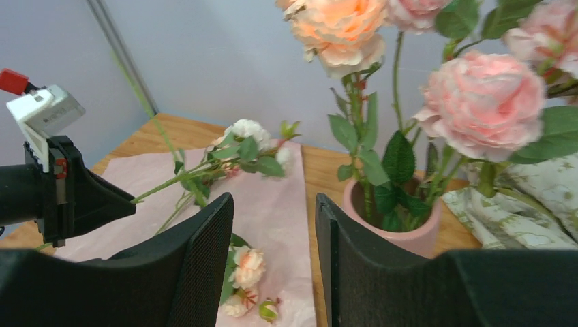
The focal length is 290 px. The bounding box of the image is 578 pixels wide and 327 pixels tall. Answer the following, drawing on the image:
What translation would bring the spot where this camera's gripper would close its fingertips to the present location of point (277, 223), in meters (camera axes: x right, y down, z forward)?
(-0.013, 0.106, 0.448)

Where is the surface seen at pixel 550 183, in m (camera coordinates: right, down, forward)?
(0.387, 0.032, 0.425)

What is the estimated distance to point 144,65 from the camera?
0.853m

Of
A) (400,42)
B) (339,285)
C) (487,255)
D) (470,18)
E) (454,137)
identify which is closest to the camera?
(487,255)

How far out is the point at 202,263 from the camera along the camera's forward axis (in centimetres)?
9.3

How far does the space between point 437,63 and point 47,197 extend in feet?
1.875

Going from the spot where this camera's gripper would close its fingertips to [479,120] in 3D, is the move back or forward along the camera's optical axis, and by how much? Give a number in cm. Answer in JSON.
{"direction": "forward", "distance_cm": 2.5}

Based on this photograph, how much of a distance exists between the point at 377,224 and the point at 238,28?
0.521 m

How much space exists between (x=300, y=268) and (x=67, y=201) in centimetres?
34.8

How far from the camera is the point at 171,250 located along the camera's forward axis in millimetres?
77

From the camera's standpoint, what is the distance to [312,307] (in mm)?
445

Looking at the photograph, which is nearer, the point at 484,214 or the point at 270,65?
the point at 484,214

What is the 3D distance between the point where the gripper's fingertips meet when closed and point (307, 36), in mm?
133

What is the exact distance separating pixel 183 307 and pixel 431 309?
6.2 cm

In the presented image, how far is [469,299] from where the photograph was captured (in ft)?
0.102

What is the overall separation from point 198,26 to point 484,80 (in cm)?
65.2

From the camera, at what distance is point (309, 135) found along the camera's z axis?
0.742 meters

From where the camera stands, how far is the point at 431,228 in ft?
0.829

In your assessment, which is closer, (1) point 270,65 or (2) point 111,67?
(1) point 270,65

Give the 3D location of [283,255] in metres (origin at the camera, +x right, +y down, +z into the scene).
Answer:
(-0.005, 0.170, 0.527)

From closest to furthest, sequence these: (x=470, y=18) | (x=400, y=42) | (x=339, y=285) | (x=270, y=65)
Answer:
(x=339, y=285)
(x=470, y=18)
(x=400, y=42)
(x=270, y=65)

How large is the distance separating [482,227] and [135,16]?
900 millimetres

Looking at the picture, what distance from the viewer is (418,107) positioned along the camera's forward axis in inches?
22.15

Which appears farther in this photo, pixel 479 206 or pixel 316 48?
pixel 479 206

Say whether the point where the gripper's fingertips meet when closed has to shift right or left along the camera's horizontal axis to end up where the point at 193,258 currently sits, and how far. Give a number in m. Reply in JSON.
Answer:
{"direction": "left", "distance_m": 0.021}

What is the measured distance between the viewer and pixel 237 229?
0.598 meters

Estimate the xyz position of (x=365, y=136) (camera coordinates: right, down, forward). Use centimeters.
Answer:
(6.8, -2.2, 25.3)
